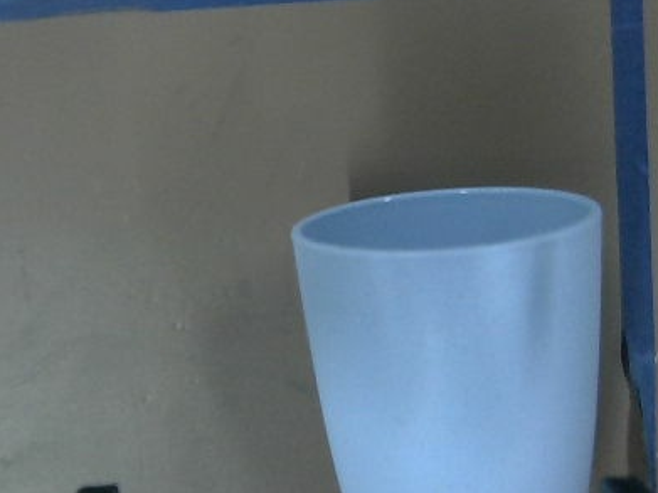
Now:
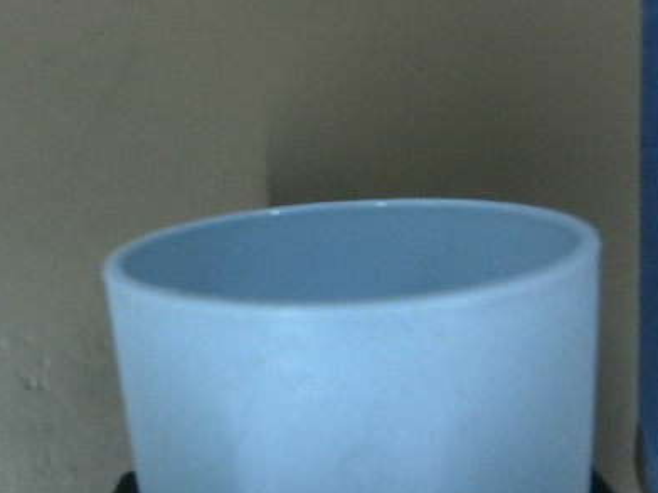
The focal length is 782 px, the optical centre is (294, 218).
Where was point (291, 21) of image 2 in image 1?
[353, 50]
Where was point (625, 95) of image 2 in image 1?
[601, 90]
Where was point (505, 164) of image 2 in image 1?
[515, 146]
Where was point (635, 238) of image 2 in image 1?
[614, 195]
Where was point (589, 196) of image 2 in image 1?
[579, 166]
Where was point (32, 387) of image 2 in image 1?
[178, 328]
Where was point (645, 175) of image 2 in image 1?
[619, 149]
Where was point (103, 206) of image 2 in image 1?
[223, 194]
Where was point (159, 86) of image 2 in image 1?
[259, 104]
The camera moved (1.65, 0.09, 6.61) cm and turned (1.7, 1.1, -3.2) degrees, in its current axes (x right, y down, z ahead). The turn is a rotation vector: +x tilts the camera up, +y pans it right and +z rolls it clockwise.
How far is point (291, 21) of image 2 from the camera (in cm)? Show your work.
Match in image 1: (353, 50)
Lens distortion: small
With the camera's turn undone = (353, 50) rotated by (-1.7, -1.1, 3.2) degrees = (346, 77)
Shift in y = 77 − 21 = 56 px
Pixels from centre = 77 − 218 = -141 px
Depth = (focal length × move down − pixels from centre × move ahead) / shift = (782 × 0.09 − (-141) × 6.61) / 56 = (70.38 − (-932.01)) / 56 = 1002.39 / 56 = 17.9 cm
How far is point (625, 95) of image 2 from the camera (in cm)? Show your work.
Match in image 1: (601, 90)
Lens distortion: small
With the camera's turn undone = (601, 90) rotated by (-1.7, -1.1, 3.2) degrees = (589, 131)
Shift in x = 589 − 625 = -36 px
Pixels from centre = 589 − 294 = 295 px
Depth = (focal length × move right − pixels from centre × move ahead) / shift = (782 × 1.65 − 295 × 6.61) / (-36) = (1290.3 − 1949.95) / (-36) = -659.65 / (-36) = 18.3 cm
